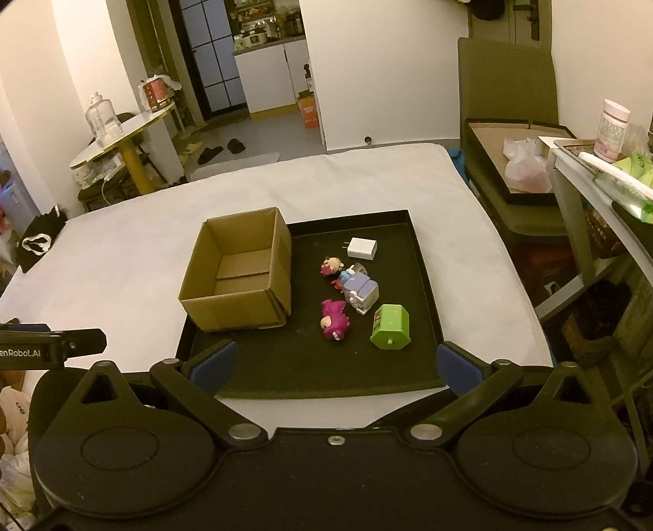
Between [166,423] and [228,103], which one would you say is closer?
[166,423]

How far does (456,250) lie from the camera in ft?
1.704

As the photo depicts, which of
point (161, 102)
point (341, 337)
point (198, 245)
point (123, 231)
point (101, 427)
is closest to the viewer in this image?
point (101, 427)

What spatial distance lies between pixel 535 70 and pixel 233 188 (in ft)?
3.395

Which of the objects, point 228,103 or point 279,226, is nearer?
point 279,226

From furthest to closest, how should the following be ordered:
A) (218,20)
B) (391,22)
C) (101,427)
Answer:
(218,20) > (391,22) > (101,427)

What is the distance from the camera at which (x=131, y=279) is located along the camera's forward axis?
2.096ft

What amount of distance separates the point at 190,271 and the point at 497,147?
0.788 m

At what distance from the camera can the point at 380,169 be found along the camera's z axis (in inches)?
29.99

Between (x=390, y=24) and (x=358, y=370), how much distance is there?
1.646 metres

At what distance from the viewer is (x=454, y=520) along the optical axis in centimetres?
3.1

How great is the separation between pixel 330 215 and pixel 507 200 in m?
0.407

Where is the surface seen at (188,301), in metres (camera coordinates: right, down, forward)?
(-0.200, 0.051, 0.413)

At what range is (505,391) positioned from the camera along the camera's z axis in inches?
2.59

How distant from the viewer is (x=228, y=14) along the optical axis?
2.218 meters

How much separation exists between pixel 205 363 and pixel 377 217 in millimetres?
522

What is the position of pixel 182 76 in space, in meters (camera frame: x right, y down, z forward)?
(-1.604, -2.086, 2.669)

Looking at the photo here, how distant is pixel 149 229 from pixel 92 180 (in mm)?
1156

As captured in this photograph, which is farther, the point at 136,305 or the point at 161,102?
the point at 161,102

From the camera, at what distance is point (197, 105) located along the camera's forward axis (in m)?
2.931

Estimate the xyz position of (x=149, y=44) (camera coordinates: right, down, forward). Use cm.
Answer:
(-191.9, -236.8, 225.2)

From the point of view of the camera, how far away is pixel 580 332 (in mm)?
569

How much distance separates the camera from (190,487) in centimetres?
3.8
